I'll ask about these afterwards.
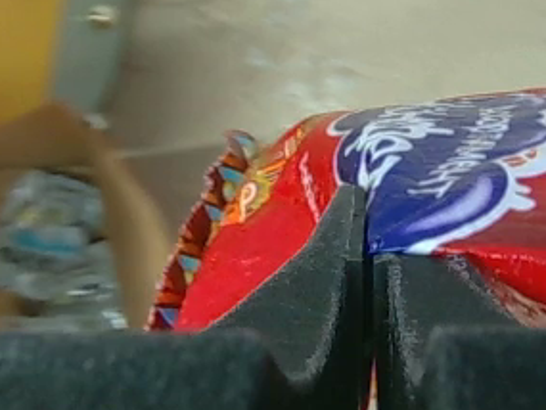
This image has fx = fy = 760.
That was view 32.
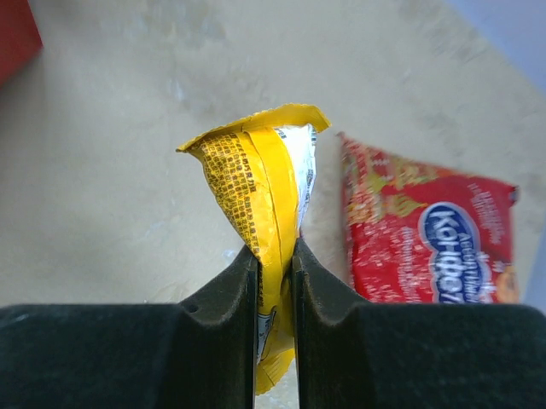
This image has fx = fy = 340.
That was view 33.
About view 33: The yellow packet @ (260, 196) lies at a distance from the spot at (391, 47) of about 37 cm.
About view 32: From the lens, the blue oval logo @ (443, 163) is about 14 cm away.
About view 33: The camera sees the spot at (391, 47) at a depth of 39 cm.
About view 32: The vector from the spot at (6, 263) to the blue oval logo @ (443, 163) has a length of 55 cm.
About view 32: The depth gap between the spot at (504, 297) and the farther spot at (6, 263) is 53 cm.
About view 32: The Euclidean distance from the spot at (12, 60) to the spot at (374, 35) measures 26 cm.
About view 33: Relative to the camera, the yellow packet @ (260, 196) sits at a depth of 11 cm.
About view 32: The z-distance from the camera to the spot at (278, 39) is 60 cm.
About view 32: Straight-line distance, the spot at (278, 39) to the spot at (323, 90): 6 cm.
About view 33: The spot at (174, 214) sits 29 cm from the camera.
